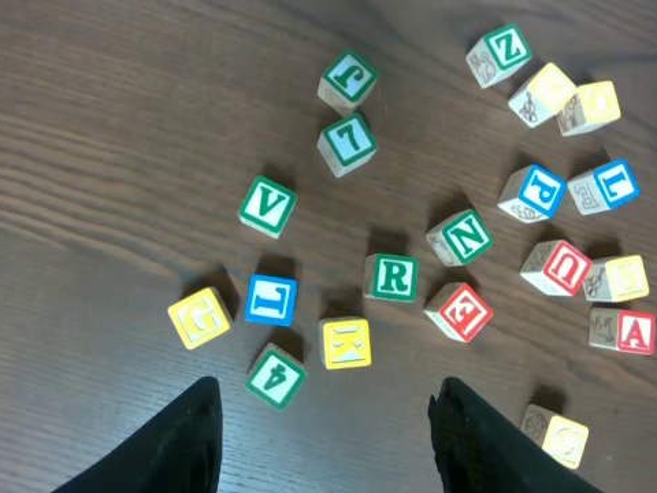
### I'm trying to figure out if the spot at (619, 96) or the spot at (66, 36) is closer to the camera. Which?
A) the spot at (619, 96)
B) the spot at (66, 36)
B

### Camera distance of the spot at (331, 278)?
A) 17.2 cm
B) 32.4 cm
B

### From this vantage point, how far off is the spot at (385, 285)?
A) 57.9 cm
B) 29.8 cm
B

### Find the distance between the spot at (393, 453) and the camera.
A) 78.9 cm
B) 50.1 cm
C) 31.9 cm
C

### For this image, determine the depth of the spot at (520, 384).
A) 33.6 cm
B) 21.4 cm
A

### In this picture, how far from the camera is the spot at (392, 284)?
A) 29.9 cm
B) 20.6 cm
A

